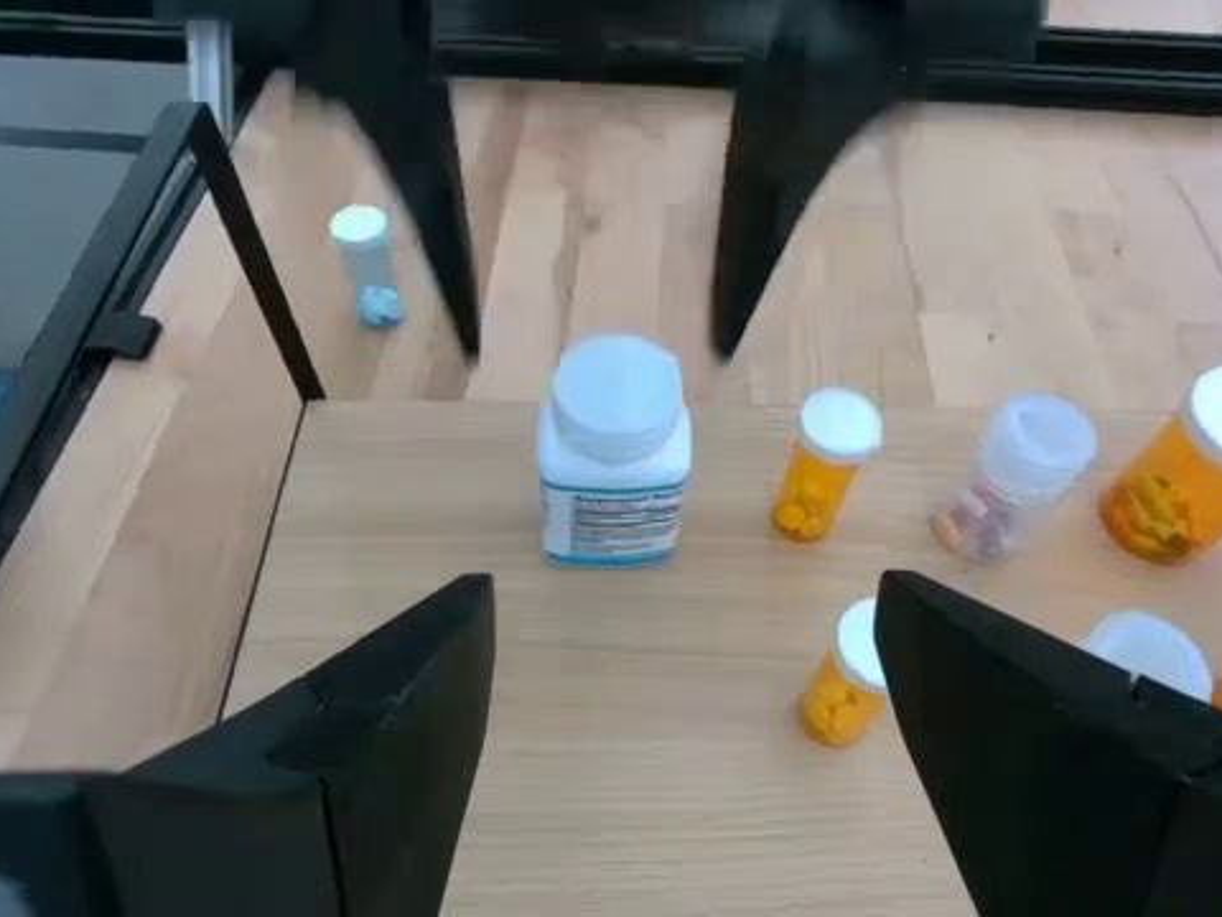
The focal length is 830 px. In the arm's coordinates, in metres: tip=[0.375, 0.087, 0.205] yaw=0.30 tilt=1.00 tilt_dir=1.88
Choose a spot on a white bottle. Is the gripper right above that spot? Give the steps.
White bottle: pixel (614, 419)
Spot straight below the gripper: (647, 868)
Offset right in the picture ≈ -0.010 m
Offset up in the picture ≈ 0.104 m
Picture right, in the arm's axes = (cos(yaw), sin(yaw)) = (cos(0.30), sin(0.30)) = (0.955, 0.296)
Picture up, in the arm's axes = (-sin(yaw), cos(yaw)) = (-0.296, 0.955)
Move = offset right * picture right + offset up * picture up = -0.010 * (0.955, 0.296) + 0.104 * (-0.296, 0.955) = (-0.040, 0.096) m
Goal = tip + move = (0.375, 0.087) + (-0.040, 0.096) = (0.335, 0.183) m
Length of the move = sqrt((-0.040)^2 + 0.096^2) = 0.104 m
Lined up (within 0.02 m)? 0.104 >= 0.02, so no
